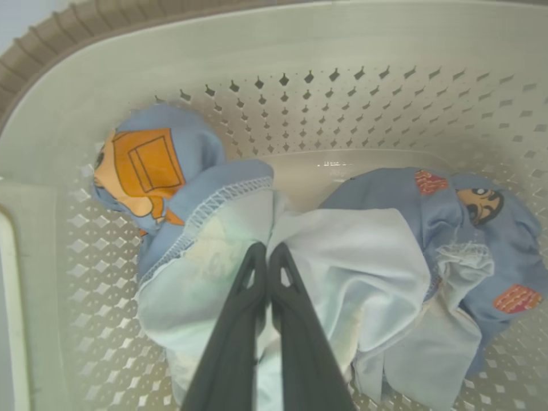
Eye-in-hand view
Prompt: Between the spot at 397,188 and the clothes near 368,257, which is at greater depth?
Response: spot at 397,188

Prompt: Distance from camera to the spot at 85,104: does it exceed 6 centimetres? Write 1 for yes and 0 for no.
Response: 1

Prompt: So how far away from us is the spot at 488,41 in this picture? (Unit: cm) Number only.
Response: 10.6

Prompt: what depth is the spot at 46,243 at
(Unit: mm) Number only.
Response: 139

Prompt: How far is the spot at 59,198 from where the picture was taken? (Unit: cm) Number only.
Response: 14.1

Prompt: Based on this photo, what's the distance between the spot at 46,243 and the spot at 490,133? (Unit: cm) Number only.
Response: 24.4

